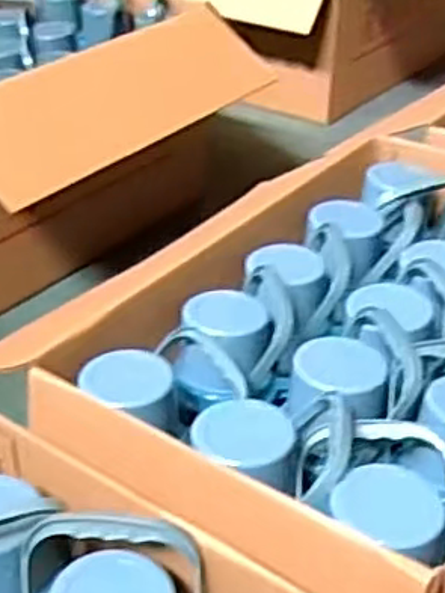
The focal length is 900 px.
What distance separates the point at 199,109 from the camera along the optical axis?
163.5cm

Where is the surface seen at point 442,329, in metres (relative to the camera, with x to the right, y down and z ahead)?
(0.226, 0.036, 0.946)

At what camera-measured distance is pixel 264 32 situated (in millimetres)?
2110

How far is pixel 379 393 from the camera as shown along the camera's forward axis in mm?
859

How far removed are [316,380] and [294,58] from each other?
144.6 cm

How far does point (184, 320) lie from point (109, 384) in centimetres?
12.4

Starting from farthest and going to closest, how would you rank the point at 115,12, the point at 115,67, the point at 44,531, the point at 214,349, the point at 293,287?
the point at 115,12, the point at 115,67, the point at 293,287, the point at 214,349, the point at 44,531

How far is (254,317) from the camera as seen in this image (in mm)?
933

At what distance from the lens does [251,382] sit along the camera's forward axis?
89.9 centimetres

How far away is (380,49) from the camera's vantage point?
7.472 feet

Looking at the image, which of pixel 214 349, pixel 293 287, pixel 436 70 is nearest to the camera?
pixel 214 349

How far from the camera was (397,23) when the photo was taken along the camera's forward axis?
2285mm

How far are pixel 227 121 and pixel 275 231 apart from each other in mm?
811

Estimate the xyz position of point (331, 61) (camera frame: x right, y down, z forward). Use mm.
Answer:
(248, -537, 2170)

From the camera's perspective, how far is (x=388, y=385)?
2.804 ft

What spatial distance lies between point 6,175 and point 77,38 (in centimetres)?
49.9

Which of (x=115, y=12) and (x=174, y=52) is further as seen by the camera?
(x=115, y=12)

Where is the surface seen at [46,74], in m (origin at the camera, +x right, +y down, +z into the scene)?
(-0.281, -0.348, 1.457)

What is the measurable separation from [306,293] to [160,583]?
449mm

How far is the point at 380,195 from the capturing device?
1.142m

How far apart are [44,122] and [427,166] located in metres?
0.618

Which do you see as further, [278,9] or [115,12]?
[278,9]
